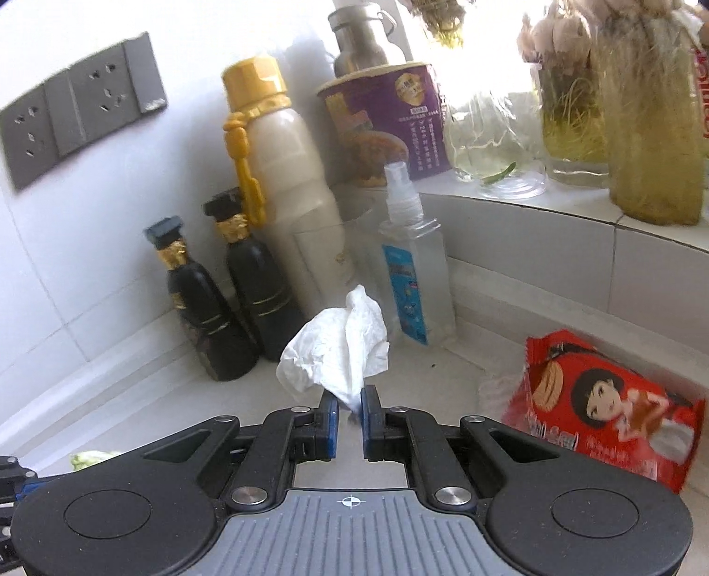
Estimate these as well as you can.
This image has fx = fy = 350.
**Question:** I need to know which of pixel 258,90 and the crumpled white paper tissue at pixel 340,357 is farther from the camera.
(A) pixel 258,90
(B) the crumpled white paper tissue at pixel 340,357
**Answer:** (A)

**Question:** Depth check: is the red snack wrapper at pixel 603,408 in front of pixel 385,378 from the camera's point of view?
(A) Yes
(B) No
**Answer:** (A)

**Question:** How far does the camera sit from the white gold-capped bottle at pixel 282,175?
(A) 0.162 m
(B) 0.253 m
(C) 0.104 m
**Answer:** (B)

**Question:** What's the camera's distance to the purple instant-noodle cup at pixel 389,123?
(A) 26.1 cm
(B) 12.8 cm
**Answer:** (A)

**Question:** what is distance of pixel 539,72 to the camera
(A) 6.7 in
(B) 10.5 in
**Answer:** (A)

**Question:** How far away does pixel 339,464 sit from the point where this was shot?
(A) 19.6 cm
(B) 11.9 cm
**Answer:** (A)

